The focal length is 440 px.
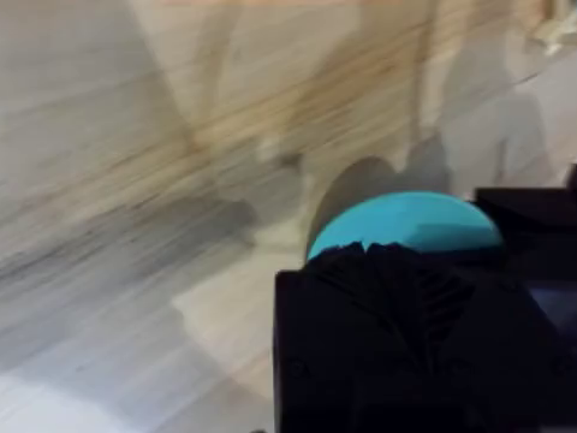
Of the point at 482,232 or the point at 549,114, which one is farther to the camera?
the point at 549,114

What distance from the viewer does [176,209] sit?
0.637 ft

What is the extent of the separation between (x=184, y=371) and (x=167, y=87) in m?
0.155

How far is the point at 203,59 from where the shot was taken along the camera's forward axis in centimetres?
17.3

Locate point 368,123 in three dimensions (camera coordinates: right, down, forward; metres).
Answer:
(0.045, -0.053, 0.254)

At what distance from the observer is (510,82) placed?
1.118 feet

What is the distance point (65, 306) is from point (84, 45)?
0.104 m

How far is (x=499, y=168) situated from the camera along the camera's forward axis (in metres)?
0.392

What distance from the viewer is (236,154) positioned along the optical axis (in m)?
0.203

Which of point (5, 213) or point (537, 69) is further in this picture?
point (537, 69)

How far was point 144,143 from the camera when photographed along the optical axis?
172 millimetres

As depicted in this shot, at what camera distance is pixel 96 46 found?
0.145 metres

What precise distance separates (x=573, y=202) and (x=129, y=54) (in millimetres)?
241

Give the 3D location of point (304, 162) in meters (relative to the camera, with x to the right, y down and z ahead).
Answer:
(0.008, -0.029, 0.235)

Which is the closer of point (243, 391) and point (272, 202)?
point (272, 202)

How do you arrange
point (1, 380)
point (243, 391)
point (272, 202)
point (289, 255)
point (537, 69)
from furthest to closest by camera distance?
point (537, 69)
point (243, 391)
point (289, 255)
point (272, 202)
point (1, 380)

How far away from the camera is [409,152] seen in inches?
11.54

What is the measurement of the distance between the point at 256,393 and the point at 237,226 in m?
0.135

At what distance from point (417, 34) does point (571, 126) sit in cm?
30.0

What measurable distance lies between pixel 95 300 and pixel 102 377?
0.150 ft

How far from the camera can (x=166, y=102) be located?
17.0 centimetres

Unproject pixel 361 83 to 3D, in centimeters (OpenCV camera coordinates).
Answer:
(3.9, -7.1, 23.7)

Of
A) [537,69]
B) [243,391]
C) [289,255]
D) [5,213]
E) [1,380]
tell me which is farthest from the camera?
[537,69]
